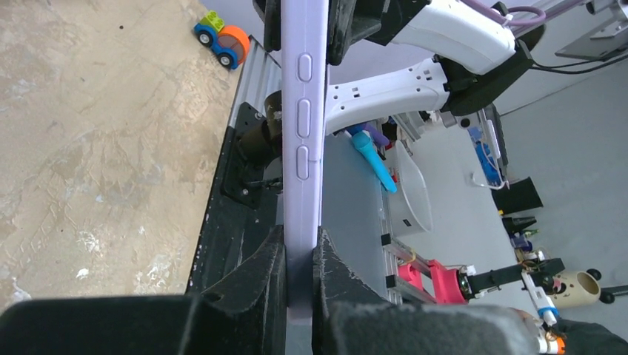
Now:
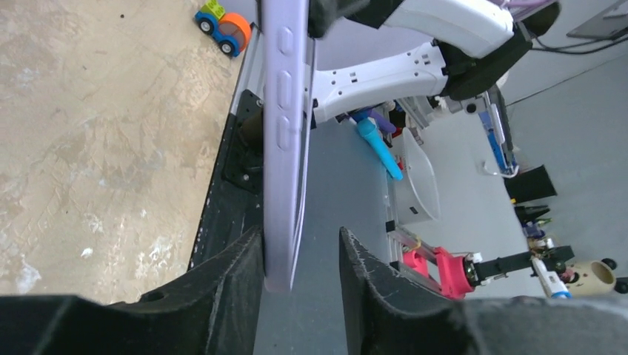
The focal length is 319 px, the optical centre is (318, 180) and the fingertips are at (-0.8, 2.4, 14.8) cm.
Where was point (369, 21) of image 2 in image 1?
[378, 38]
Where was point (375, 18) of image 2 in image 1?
[384, 35]
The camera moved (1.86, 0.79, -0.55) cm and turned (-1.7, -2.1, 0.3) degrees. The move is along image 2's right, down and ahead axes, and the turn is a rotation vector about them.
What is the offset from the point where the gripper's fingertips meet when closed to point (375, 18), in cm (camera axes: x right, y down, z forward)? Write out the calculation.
In image 1: (384, 35)
Lens distortion: small
Without the rotation = (384, 35) rotated by (1.7, 2.1, -0.3) degrees = (397, 22)
Parallax in x = 397 − 375 = 22 px
Pixels from centre = 397 − 318 = 79 px
Depth = (focal length × move right − pixels from centre × move ahead) / parallax = (319 × 1.86 − 79 × (-0.55)) / 22 = (593.34 − (-43.45)) / 22 = 636.79 / 22 = 28.9 cm
Right of the camera = (x − centre x) × depth / focal length = (375 − 318) × 28.9 / 319 = 5.2 cm
Down from the camera = (y − centre y) × depth / focal length = (18 − 180) × 28.9 / 319 = -14.7 cm
From the fingertips = (right, down, depth) − fingertips = (5.2, -14.7, 28.9) − (-0.8, 2.4, 14.8) = (6.0, -17.1, 14.1) cm
Would closing now pinch that exact spot? no
